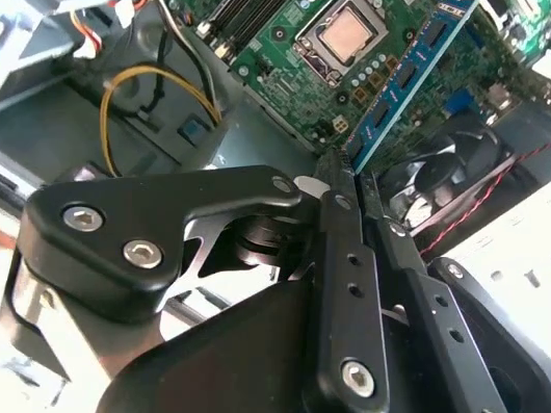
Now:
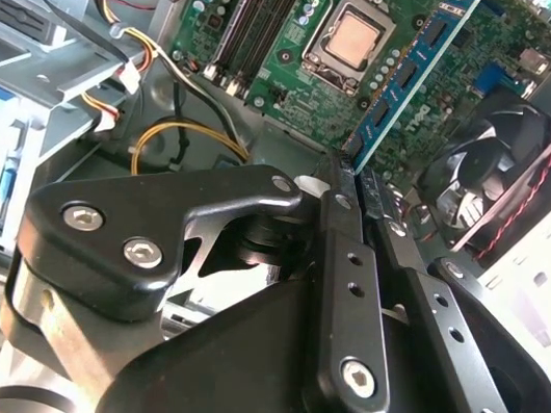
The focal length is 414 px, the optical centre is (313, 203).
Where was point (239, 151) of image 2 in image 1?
[214, 114]
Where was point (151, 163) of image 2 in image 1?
[120, 106]
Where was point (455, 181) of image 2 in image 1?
[411, 186]
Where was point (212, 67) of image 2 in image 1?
[207, 24]
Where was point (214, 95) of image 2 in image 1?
[201, 53]
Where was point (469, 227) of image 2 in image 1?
[413, 227]
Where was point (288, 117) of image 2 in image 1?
[268, 92]
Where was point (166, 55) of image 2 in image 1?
[163, 1]
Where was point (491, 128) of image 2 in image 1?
[452, 145]
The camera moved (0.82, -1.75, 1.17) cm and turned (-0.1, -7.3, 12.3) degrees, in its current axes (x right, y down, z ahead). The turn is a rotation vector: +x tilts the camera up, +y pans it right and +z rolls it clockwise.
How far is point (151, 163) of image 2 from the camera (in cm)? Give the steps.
Same point in image 1: (120, 106)
Lens distortion: small
Corrected for the turn = (120, 106) rotated by (0.1, 7.3, -12.3) degrees = (165, 146)
Parallax in y = 146 - 163 = -17 px
Pixels from centre = 146 - 203 = -57 px
Depth = (focal length × move down - pixels from centre × move ahead) / parallax = (414 × (-1.75) - (-57) × 1.17) / (-17) = (-724.5 - (-66.69)) / (-17) = -657.81 / (-17) = 38.7 cm
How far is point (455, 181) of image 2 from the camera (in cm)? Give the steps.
Same point in image 1: (411, 186)
Lens distortion: small
Corrected for the turn = (411, 186) rotated by (0.1, 7.3, -12.3) degrees = (462, 158)
Parallax in y = 158 - 181 = -23 px
Pixels from centre = 158 - 203 = -45 px
Depth = (focal length × move down - pixels from centre × move ahead) / parallax = (414 × (-1.75) - (-45) × 1.17) / (-23) = (-724.5 - (-52.65)) / (-23) = -671.85 / (-23) = 29.2 cm
